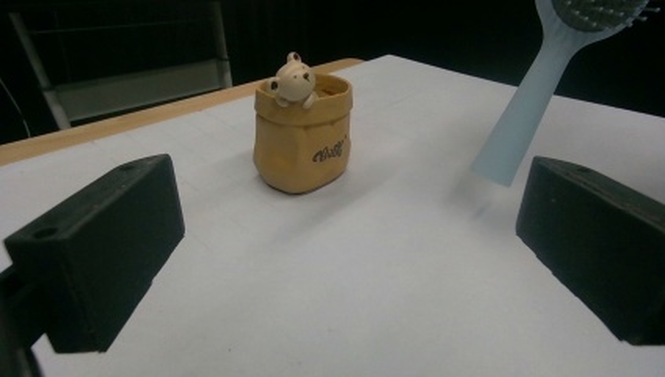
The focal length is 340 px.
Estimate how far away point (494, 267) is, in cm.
22.0
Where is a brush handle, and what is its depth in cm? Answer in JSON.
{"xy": [523, 118], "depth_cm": 23.5}
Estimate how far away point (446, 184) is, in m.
0.300
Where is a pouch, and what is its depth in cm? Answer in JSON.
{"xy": [303, 137], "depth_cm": 25.2}
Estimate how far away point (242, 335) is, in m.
0.176
